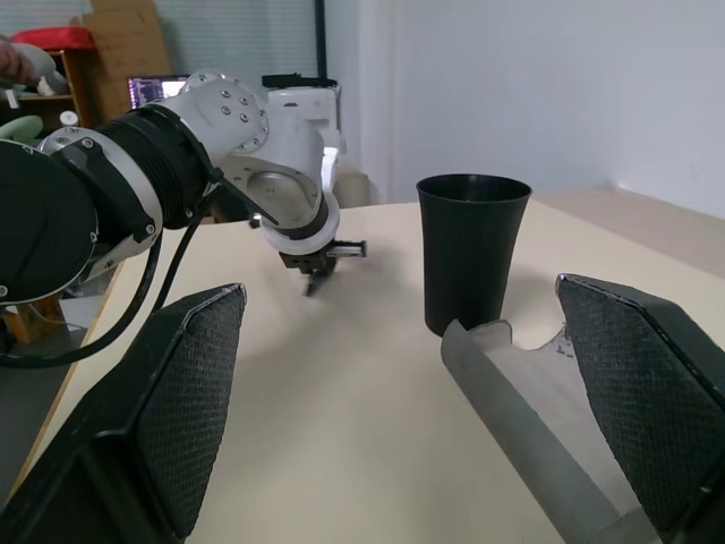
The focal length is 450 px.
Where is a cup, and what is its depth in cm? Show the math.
Location: (454, 257)
Edges: (423, 256), (513, 250)
Size in the image = √((513 - 423)² + (256 - 250)²) = 90 px
True size ≈ 6.5 cm
Distance from the camera = focal length × true size / size in the image = 450 × 6.5 / 90 = 32.5 cm
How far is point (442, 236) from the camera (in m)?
0.311
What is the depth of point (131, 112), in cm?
24.1
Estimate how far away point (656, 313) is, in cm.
7.3
